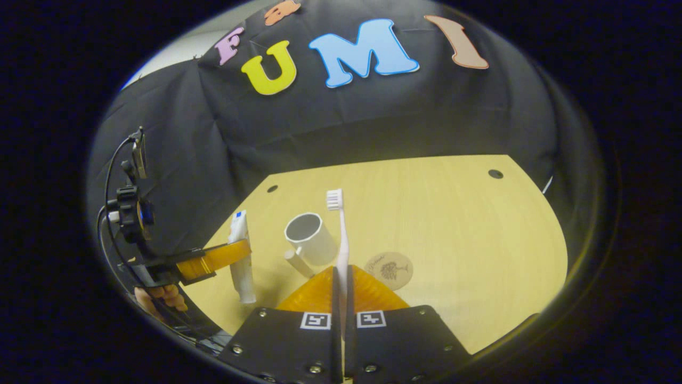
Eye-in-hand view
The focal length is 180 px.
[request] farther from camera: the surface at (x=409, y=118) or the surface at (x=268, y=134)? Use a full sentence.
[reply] Of the pair the surface at (x=409, y=118) and the surface at (x=268, y=134), the one farther out is the surface at (x=268, y=134).
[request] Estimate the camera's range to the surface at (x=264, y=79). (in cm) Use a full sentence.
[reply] The estimated depth of the surface at (x=264, y=79) from the camera is 57.8 centimetres.
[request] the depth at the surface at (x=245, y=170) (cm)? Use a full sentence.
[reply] The picture puts the surface at (x=245, y=170) at a depth of 114.9 centimetres.
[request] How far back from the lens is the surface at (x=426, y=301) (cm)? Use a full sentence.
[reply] The surface at (x=426, y=301) is at a depth of 23.6 centimetres.
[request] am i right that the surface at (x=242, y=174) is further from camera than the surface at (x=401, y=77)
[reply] Yep
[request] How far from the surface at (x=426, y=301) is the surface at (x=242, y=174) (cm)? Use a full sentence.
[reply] The direct distance between the surface at (x=242, y=174) and the surface at (x=426, y=301) works out to 133.1 centimetres.
